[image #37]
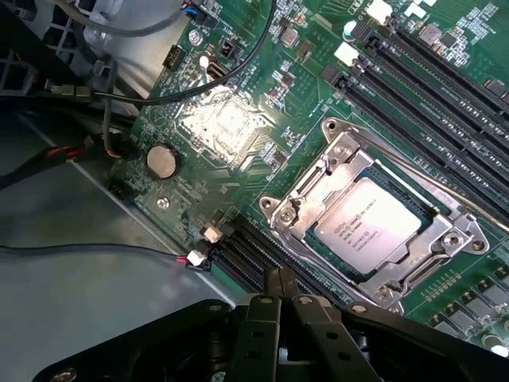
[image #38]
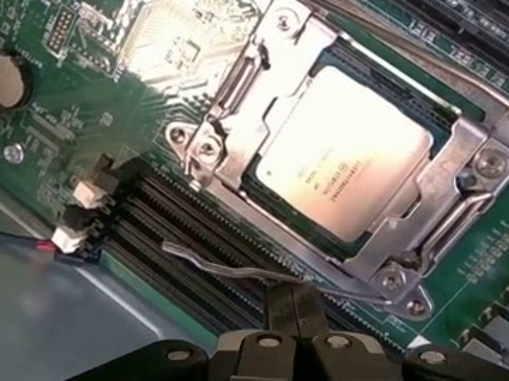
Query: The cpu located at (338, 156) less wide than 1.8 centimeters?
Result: nope
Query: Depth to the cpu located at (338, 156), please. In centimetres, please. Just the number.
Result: 16.2
